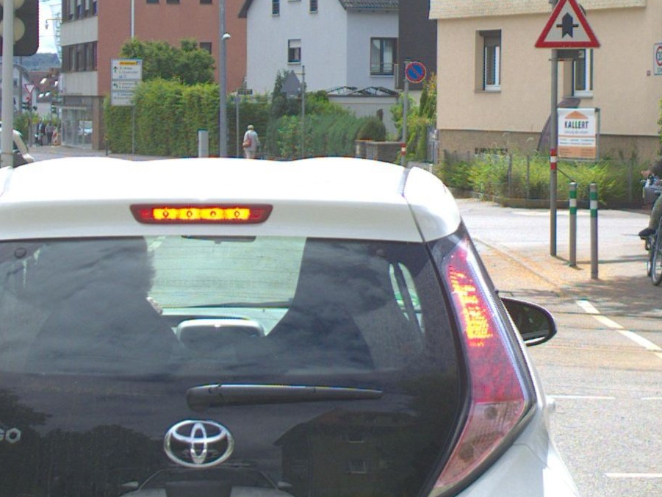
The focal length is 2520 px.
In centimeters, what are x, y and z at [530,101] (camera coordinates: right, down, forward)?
(442, -323, 5550)

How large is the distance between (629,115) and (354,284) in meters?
47.2

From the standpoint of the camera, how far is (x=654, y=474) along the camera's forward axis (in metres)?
12.2

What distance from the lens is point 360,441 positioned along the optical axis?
5.00 metres

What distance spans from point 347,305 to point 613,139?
4523 cm

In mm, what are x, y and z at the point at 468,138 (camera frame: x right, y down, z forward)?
(3181, -2528, 58217)

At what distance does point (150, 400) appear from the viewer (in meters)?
4.94

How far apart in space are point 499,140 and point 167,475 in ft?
172

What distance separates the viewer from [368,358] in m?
5.08

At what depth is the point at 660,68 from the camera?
167ft

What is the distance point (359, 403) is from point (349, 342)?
0.20 m

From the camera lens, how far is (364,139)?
78.1m

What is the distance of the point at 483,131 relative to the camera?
5754cm

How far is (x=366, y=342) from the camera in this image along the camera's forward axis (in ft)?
17.1

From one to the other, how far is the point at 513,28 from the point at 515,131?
2.31 m

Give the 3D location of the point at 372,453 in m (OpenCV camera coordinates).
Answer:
(0.08, 0.40, 4.99)

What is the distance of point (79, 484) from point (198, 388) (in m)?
0.32

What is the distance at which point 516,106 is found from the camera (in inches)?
2209
